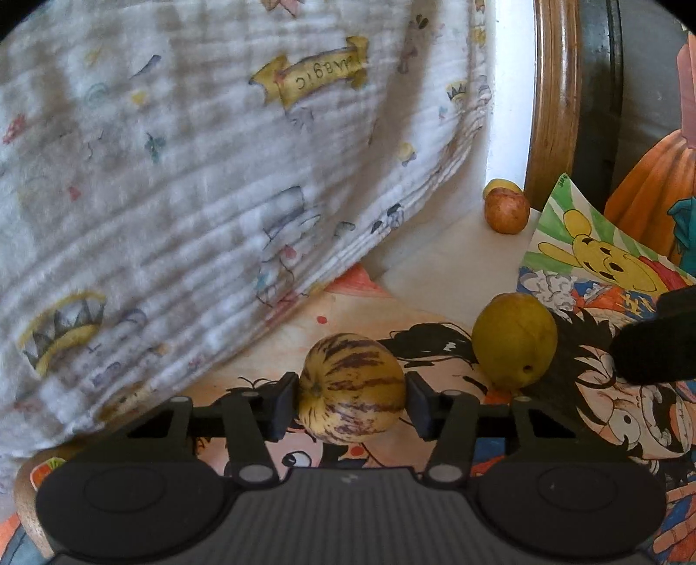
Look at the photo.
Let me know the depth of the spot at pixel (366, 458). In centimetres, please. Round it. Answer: It's roughly 15 centimetres from the lens.
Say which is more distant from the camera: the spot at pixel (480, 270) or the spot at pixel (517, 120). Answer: The spot at pixel (517, 120), I'd say.
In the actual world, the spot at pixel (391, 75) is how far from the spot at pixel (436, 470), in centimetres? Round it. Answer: The distance is about 19 centimetres.
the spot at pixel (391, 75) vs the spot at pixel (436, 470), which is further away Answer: Looks like the spot at pixel (391, 75).
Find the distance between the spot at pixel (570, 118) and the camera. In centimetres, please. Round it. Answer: That's 34 centimetres.
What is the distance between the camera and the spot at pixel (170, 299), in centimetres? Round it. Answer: Roughly 11 centimetres from the viewpoint.
